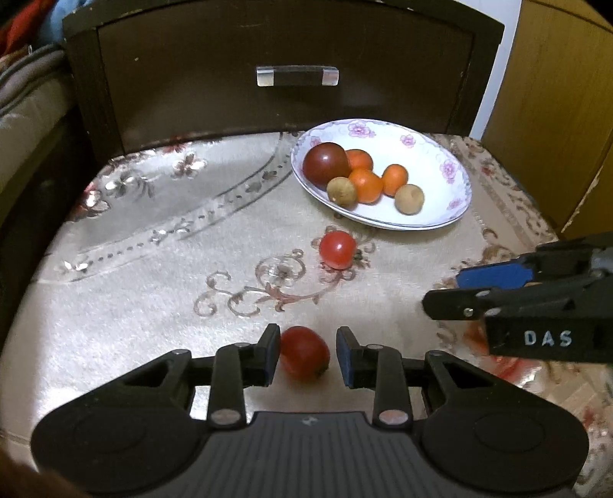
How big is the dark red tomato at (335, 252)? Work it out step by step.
True span ≈ 2.8 cm
Edges: (332, 267), (342, 231)
Span in pixels = √((342 - 332)² + (267 - 231)²) = 37 px
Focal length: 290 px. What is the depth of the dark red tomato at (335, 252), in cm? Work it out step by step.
Depth = focal length · true span / span in pixels = 290 · 2.8 / 37 = 21.9 cm
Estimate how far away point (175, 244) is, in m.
0.223
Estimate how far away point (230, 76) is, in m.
0.255
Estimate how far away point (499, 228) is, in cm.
25.5
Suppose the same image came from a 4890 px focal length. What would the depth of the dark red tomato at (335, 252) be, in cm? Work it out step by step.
Depth = focal length · true span / span in pixels = 4890 · 2.8 / 37 = 370.1 cm
